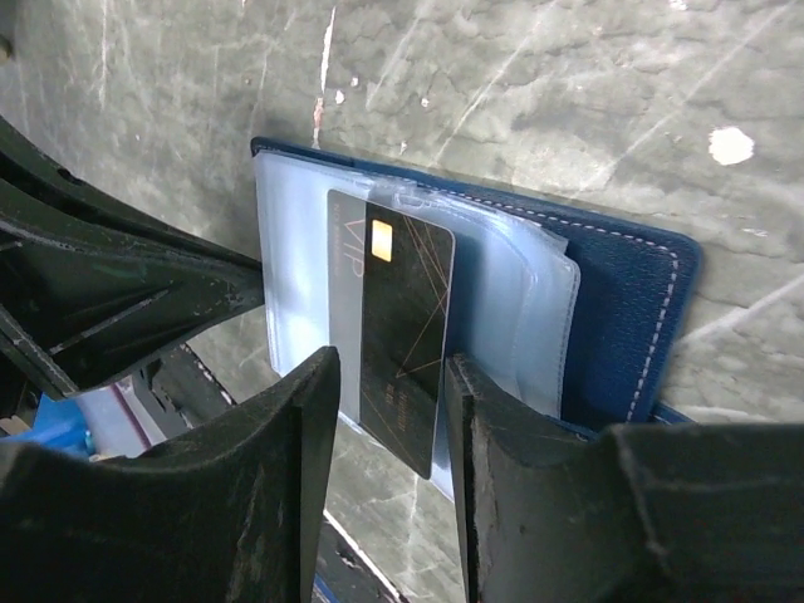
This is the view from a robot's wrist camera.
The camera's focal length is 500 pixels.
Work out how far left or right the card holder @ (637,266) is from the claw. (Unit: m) 0.053 metres right
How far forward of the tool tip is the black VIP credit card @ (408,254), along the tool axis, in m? About 0.015 metres
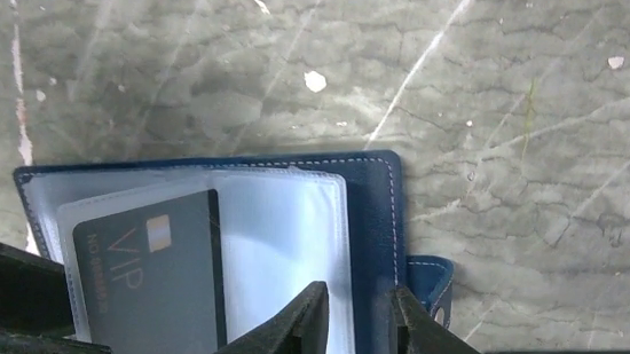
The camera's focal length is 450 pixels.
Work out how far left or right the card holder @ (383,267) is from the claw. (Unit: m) 0.006 metres right
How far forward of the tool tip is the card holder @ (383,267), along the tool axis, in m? About 0.018 metres
